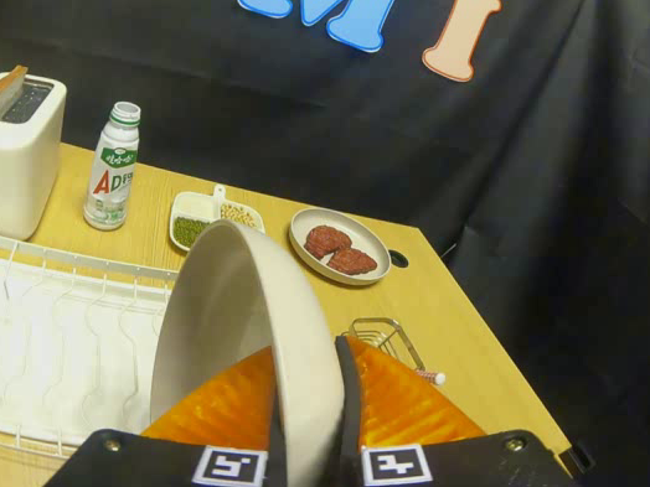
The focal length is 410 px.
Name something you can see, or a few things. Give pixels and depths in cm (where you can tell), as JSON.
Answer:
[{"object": "bottle", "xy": [112, 167], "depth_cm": 43.8}, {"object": "dish rack", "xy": [0, 327], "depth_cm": 30.4}, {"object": "wooden table", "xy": [459, 342], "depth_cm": 62.7}, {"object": "small divided tray", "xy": [213, 214]}, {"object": "wire basket", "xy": [388, 336]}, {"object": "toaster", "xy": [1, 153], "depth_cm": 30.7}]

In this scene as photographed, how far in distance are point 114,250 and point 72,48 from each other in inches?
18.52

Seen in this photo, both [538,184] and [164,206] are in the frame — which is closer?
[164,206]

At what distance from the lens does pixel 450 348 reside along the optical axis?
60.6 centimetres

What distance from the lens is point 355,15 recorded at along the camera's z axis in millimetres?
751

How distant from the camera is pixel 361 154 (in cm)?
99.2

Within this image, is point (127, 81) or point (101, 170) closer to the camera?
point (101, 170)

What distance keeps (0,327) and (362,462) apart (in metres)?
0.41

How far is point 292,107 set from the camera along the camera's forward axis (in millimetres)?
845

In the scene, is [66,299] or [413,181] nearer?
[66,299]

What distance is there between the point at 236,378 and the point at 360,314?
0.51 m

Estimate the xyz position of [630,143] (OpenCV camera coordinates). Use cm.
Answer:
(82.2, -26.6, 83.0)

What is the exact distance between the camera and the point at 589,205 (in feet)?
3.06

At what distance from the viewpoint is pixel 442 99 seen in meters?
0.98

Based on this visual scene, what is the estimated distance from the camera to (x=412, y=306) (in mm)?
670

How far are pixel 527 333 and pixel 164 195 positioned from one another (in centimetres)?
100.4

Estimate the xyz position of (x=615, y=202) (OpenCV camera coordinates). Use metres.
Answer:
(0.765, -0.089, 0.868)

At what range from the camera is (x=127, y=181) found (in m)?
0.47
